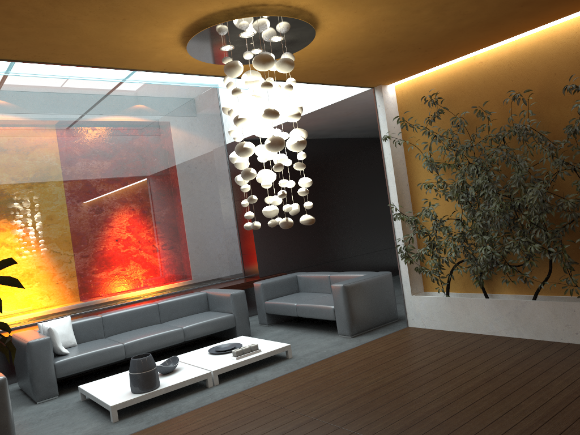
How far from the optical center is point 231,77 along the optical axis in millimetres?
4043

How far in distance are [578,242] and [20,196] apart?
6.80 meters

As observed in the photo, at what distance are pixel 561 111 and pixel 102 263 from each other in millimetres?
6253

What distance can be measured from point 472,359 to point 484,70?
9.80 feet

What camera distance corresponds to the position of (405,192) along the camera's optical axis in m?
6.23

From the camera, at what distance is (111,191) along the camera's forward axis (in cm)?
766

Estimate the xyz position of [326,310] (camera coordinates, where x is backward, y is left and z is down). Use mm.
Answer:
(-6348, -462, 1178)

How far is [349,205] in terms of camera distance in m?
10.1

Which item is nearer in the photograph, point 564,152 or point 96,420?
point 96,420

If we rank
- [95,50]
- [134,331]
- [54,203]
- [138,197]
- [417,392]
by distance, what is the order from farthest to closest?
[138,197] → [54,203] → [134,331] → [417,392] → [95,50]

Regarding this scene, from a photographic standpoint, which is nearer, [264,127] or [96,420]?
[264,127]

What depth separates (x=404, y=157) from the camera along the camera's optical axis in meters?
6.27

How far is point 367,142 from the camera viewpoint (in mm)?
10595

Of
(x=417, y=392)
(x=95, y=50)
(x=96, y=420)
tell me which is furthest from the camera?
(x=96, y=420)

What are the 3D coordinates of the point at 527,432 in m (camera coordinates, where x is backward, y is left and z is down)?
(-3.13, -1.48, 1.34)

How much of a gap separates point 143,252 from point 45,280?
1456mm

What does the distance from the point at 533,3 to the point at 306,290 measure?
16.1ft

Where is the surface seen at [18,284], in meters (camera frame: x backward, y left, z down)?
(-0.96, 0.52, 0.13)

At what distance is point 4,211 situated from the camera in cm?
675

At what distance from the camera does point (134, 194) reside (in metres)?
7.87

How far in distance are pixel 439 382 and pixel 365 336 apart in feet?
6.35

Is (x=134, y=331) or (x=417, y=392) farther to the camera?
(x=134, y=331)

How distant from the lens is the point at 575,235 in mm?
4812
